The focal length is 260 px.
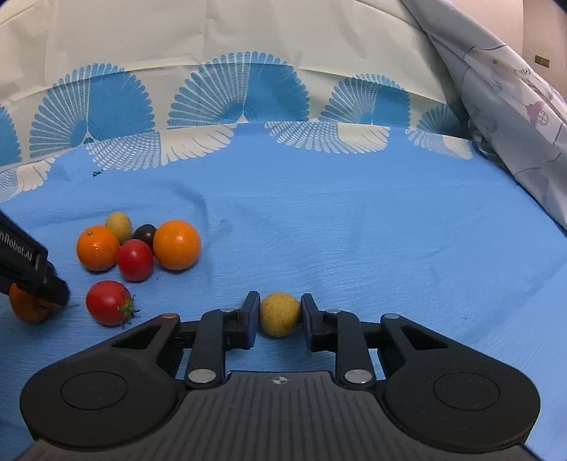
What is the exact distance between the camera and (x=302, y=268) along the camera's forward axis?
19.8cm

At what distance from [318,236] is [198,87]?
366 mm

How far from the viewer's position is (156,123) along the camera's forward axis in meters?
0.409

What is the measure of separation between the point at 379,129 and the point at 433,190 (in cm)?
20.1

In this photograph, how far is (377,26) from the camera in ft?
1.433

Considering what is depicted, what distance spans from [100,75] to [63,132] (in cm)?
12.4

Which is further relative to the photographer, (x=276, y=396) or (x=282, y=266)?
(x=282, y=266)

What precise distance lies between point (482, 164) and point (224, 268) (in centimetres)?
62.3

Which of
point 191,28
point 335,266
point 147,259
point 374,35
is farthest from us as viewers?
point 374,35

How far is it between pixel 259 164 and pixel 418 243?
0.215 m

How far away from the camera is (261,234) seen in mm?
226

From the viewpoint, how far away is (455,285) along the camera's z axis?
0.621 feet

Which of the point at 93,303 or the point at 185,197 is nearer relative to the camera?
the point at 93,303

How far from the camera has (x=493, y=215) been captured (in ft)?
0.963

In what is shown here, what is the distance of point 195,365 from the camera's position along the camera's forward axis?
0.062m

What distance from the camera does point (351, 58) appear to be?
45.8 cm

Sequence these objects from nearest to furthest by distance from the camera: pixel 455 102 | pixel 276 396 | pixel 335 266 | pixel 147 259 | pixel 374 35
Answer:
pixel 276 396, pixel 147 259, pixel 335 266, pixel 374 35, pixel 455 102

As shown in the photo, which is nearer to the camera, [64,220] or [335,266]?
[335,266]

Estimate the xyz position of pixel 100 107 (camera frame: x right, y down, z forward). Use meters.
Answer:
(-0.322, -0.232, 0.353)

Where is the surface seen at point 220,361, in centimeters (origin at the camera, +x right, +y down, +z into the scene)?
(-1.6, 3.4, 6.5)

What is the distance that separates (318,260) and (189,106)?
14.96 inches

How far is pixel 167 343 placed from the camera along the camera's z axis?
73 millimetres

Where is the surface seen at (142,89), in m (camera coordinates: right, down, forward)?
(-0.245, -0.261, 0.370)
